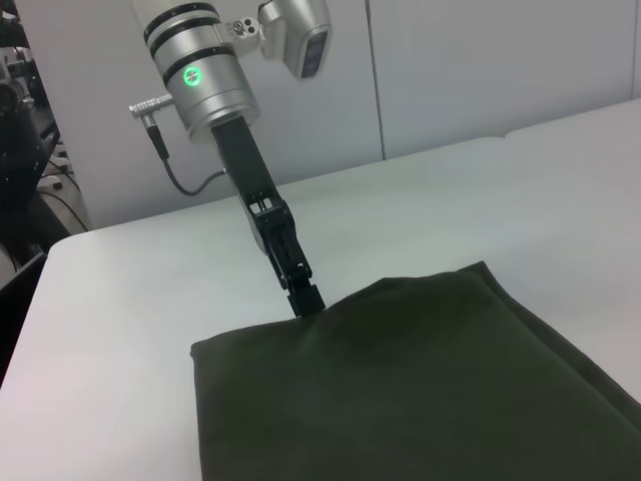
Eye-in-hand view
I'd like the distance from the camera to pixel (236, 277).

57.0 centimetres

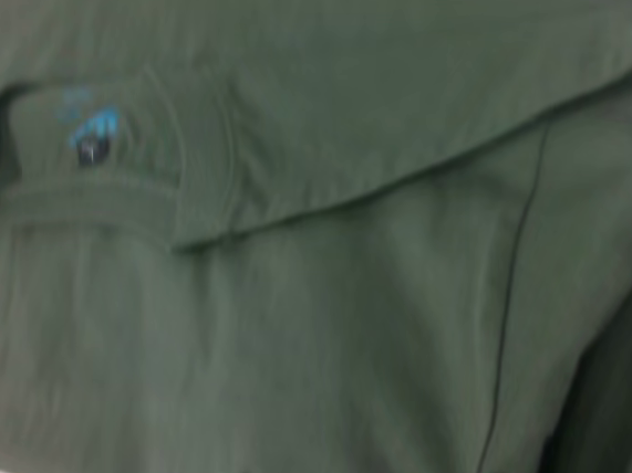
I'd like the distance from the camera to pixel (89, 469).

28.5 centimetres

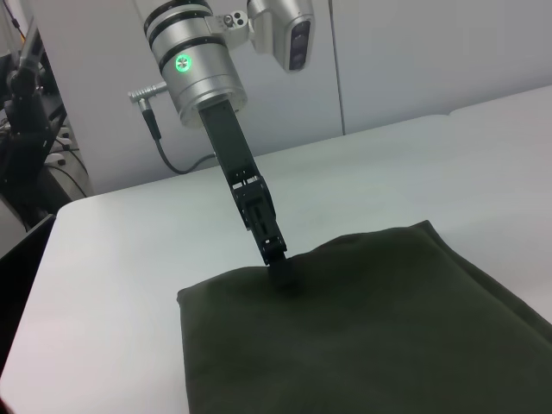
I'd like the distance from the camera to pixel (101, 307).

48.0 centimetres

